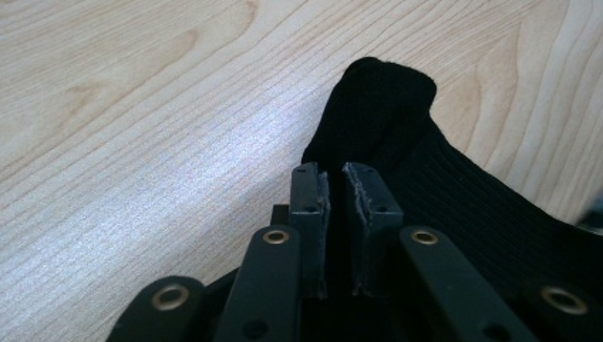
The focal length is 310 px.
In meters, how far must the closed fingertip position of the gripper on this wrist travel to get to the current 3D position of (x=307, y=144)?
0.019

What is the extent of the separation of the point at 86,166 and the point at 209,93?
5.2 centimetres

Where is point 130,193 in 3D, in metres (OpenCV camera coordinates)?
(-0.059, 0.007, 0.105)

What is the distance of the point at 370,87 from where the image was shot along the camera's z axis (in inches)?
4.08

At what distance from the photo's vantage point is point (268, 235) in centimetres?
7.1

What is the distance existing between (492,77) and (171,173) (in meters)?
0.163

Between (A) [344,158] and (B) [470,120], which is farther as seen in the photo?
(B) [470,120]

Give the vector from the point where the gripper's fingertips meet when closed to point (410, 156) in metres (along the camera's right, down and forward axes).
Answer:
(0.030, -0.013, 0.000)

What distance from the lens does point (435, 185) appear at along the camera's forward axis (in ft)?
0.370

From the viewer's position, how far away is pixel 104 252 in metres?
0.097

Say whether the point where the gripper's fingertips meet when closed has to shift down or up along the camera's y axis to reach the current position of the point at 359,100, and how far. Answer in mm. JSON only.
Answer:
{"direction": "up", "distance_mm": 31}

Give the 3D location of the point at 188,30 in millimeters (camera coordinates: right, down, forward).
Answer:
(-50, -62, 135)

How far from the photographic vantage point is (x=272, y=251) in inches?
2.59

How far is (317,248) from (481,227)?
69 mm

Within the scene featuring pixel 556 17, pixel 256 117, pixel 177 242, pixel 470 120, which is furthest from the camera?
pixel 556 17

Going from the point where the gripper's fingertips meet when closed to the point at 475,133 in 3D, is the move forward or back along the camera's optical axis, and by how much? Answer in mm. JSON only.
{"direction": "forward", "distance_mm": 31}

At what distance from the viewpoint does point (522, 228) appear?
113 millimetres

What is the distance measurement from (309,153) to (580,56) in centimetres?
18.8

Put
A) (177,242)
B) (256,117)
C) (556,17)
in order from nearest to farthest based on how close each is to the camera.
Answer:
1. (177,242)
2. (256,117)
3. (556,17)

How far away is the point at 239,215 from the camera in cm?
11.0

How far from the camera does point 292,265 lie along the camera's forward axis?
0.061 meters

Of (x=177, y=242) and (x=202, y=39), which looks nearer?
(x=177, y=242)

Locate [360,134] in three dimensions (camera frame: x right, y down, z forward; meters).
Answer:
(0.020, -0.012, 0.105)

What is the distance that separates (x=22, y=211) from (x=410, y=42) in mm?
176

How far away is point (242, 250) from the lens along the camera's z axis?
0.105m

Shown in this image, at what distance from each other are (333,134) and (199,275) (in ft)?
0.210
